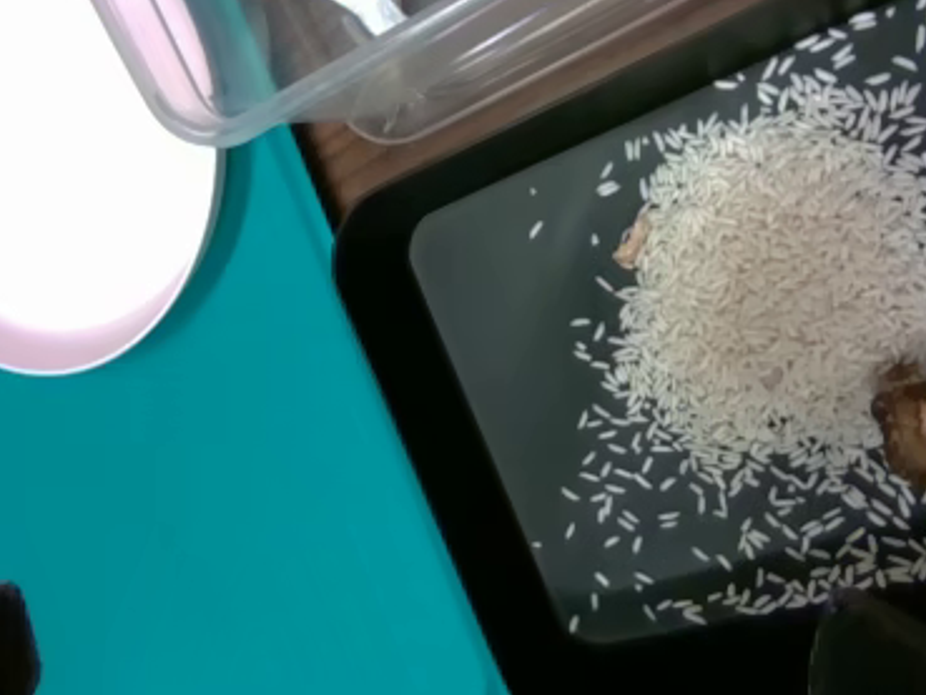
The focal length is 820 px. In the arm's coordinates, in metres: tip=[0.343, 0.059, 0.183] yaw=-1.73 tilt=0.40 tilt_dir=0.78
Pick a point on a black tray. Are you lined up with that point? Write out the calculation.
Black tray: at (445, 365)
Going straight down, the gripper lands at: (606, 330)
Gap right in the image ≈ -0.056 m
Gap up in the image ≈ -0.016 m
Image right, in the arm's axes = (cos(yaw), sin(yaw)) = (cos(-1.73), sin(-1.73)) = (-0.159, -0.987)
Image up, in the arm's axes = (-sin(yaw), cos(yaw)) = (0.987, -0.159)
Move = gap right × image right + gap up × image up = -0.056 × (-0.159, -0.987) + (-0.016) × (0.987, -0.159) = (-0.007, 0.058) m
Goal = tip + move = (0.343, 0.059) + (-0.007, 0.058) = (0.336, 0.117) m
Distance to move = √((-0.007)² + 0.058²) = 0.058 m
Lined up (within 0.02 m)? 0.058 ≥ 0.02, so no
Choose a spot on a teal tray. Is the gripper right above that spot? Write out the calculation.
Teal tray: at (202, 538)
Going straight down, the gripper lands at: (606, 330)
Gap right in the image ≈ -0.164 m
Gap up in the image ≈ -0.101 m
Image right, in the arm's axes = (cos(yaw), sin(yaw)) = (cos(-1.73), sin(-1.73)) = (-0.159, -0.987)
Image up, in the arm's axes = (-sin(yaw), cos(yaw)) = (0.987, -0.159)
Move = gap right × image right + gap up × image up = -0.164 × (-0.159, -0.987) + (-0.101) × (0.987, -0.159) = (-0.074, 0.178) m
Goal = tip + move = (0.343, 0.059) + (-0.074, 0.178) = (0.269, 0.237) m
Distance to move = √((-0.074)² + 0.178²) = 0.193 m
Lined up (within 0.02 m)? 0.193 ≥ 0.02, so no
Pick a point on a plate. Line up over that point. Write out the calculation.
Plate: at (26, 134)
Going straight down, the gripper lands at: (606, 330)
Gap right in the image ≈ -0.236 m
Gap up in the image ≈ 0.067 m
Image right, in the arm's axes = (cos(yaw), sin(yaw)) = (cos(-1.73), sin(-1.73)) = (-0.159, -0.987)
Image up, in the arm's axes = (-sin(yaw), cos(yaw)) = (0.987, -0.159)
Move = gap right × image right + gap up × image up = -0.236 × (-0.159, -0.987) + 0.067 × (0.987, -0.159) = (0.104, 0.222) m
Goal = tip + move = (0.343, 0.059) + (0.104, 0.222) = (0.447, 0.281) m
Distance to move = √(0.104² + 0.222²) = 0.245 m
Lined up before the move (within 0.02 m)? 0.245 ≥ 0.02, so no
